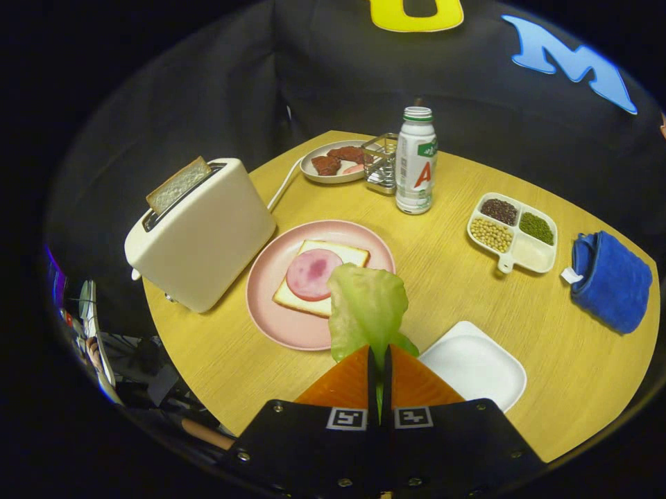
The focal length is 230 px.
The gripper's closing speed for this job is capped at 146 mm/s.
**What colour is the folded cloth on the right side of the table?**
The folded cloth is blue.

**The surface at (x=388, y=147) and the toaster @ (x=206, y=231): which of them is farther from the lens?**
surface at (x=388, y=147)

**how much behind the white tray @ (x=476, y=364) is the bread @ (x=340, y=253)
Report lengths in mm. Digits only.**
141

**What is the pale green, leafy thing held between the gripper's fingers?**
It looks like a piece of lettuce.

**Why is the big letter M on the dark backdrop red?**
The letter M is actually light blue, not red.

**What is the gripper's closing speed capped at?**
146 mm/s

